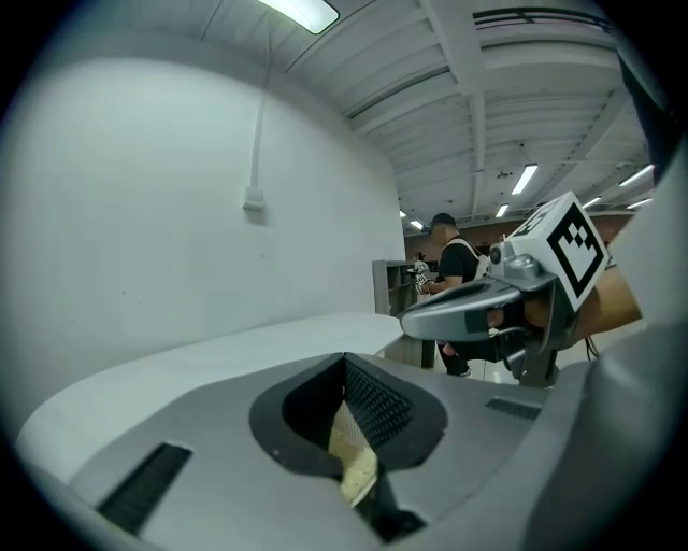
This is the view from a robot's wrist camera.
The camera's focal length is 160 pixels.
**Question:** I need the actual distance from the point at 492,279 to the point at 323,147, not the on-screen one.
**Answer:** 133.5cm

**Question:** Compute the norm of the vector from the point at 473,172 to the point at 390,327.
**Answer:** 305.3cm

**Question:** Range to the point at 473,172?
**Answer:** 197.9cm

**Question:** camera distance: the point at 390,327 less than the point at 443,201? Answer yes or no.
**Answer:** Yes

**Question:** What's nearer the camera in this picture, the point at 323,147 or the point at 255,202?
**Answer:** The point at 255,202

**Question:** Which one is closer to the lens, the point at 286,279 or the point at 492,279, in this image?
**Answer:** The point at 492,279

